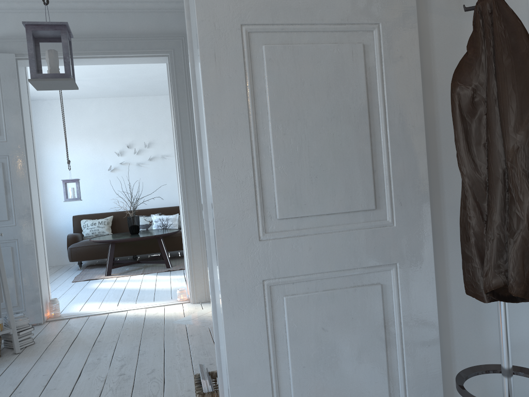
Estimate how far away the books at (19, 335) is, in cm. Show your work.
Edges: (1, 336), (32, 332)
True size ≈ 23.1 cm
Size in pixels = √((32 − 1)² + (336 − 332)²) = 31 px
Focal length ≈ 460 px
Distance = focal length × true size / size in pixels = 460 × 23.1 / 31 = 342.8 cm
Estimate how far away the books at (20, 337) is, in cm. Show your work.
Edges: (1, 336), (33, 334)
True size ≈ 24.3 cm
Size in pixels = √((33 − 1)² + (336 − 334)²) = 32 px
Distance = focal length × true size / size in pixels = 460 × 24.3 / 32 = 349.3 cm
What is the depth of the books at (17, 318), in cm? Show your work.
Edges: (3, 318), (28, 318)
True size ≈ 18.9 cm
Size in pixels = 28 − 3 = 25 px
Distance = focal length × true size / size in pixels = 460 × 18.9 / 25 = 347.8 cm
